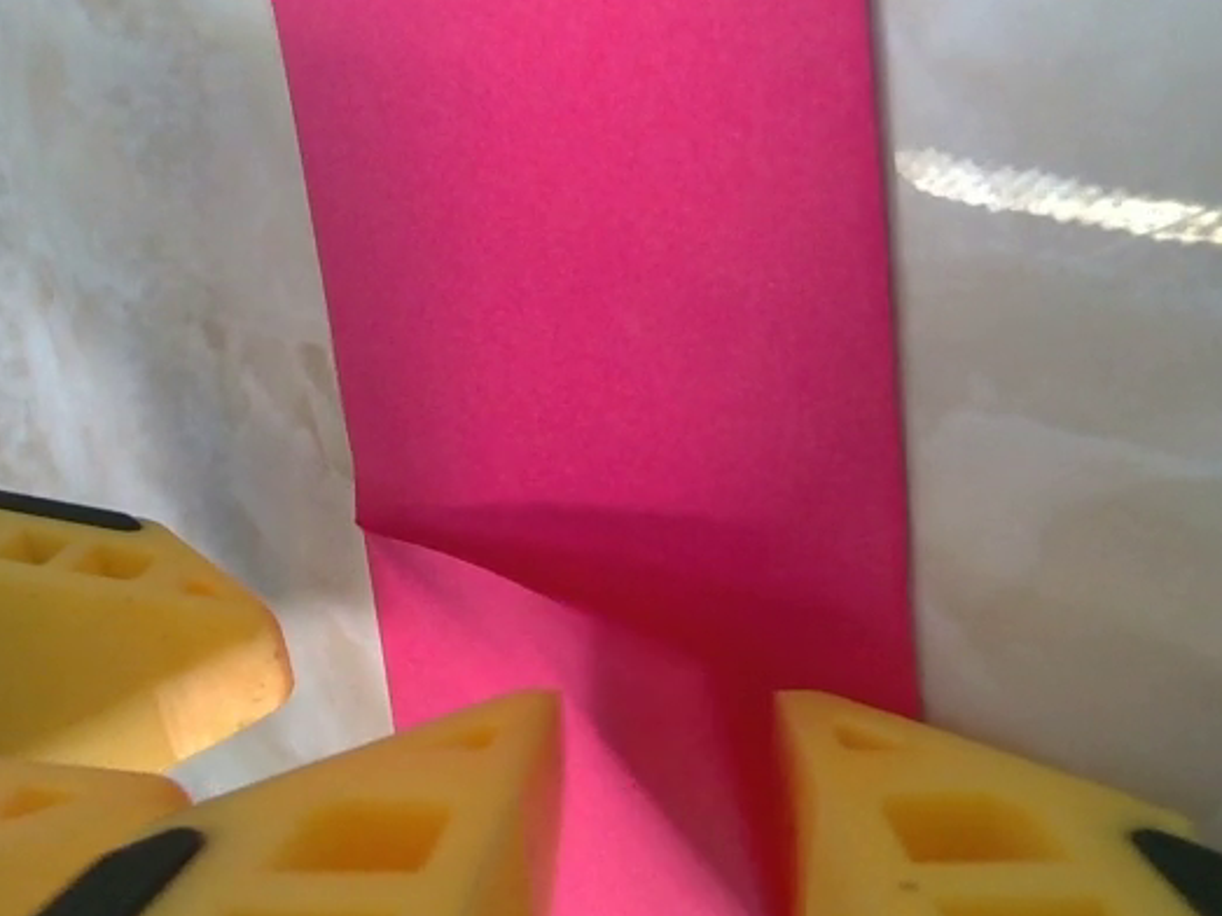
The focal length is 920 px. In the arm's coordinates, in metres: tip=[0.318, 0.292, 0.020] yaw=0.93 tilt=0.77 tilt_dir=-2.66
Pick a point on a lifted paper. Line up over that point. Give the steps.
Lifted paper: pixel (594, 167)
Going straight down, the gripper lands at: (717, 704)
Gap right in the picture ≈ -0.015 m
Gap up in the picture ≈ 0.057 m
Picture right, in the arm's axes = (cos(yaw), sin(yaw)) = (cos(0.93), sin(0.93)) = (0.598, 0.802)
Picture up, in the arm's axes = (-sin(yaw), cos(yaw)) = (-0.802, 0.598)
Move = gap right × picture right + gap up × picture up = -0.015 × (0.598, 0.802) + 0.057 × (-0.802, 0.598) = (-0.055, 0.022) m
Goal = tip + move = (0.318, 0.292) + (-0.055, 0.022) = (0.263, 0.314) m
Distance to move = √((-0.055)² + 0.022²) = 0.059 m
Lined up before the move (within 0.02 m)? 0.059 ≥ 0.02, so no
